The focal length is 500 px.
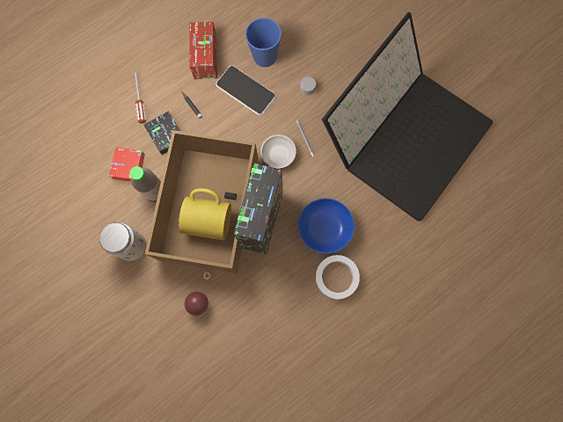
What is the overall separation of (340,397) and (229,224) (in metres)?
0.49

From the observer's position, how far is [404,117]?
1306 millimetres

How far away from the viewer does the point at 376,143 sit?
4.239ft

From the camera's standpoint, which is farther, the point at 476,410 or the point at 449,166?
the point at 449,166

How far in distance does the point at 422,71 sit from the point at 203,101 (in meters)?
0.59

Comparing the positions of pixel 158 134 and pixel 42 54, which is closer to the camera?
pixel 158 134

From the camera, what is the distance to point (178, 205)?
127.2cm

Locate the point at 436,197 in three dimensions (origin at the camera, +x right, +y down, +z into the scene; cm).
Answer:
(39.0, -3.4, 125.9)

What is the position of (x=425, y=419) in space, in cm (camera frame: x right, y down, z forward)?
(33.2, 48.2, 115.8)

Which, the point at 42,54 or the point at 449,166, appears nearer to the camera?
the point at 449,166

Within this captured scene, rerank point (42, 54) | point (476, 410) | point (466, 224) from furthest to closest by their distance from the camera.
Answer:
point (42, 54)
point (466, 224)
point (476, 410)

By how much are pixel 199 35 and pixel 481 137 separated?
0.78m

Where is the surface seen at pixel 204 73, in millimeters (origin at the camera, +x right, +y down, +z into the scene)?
(-202, -362, 1319)

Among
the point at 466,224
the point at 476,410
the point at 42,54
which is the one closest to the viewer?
the point at 476,410

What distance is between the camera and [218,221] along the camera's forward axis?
1169 mm

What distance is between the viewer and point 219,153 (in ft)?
4.21

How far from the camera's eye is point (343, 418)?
116.0cm

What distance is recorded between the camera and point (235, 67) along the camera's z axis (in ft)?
4.42

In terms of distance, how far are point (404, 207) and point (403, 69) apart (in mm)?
347

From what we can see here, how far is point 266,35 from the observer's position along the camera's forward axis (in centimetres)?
132.2

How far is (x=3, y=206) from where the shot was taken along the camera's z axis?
1.28m

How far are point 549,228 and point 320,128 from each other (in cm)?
62.5

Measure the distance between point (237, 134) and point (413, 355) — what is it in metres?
0.70
